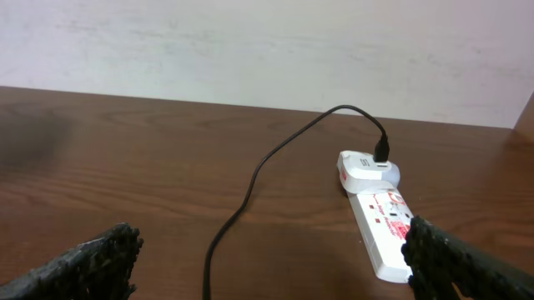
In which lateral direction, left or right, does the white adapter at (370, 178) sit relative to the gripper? Pretty sure it's right.
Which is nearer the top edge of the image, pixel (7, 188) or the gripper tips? Pixel (7, 188) is closer to the top edge than the gripper tips.
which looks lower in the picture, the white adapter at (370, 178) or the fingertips The fingertips are lower in the picture.
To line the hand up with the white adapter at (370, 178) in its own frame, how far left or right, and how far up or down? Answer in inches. Move the gripper 4.9 inches to the right and 3.8 inches down.
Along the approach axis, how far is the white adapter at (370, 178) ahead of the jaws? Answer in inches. Looks like 8.2 inches.
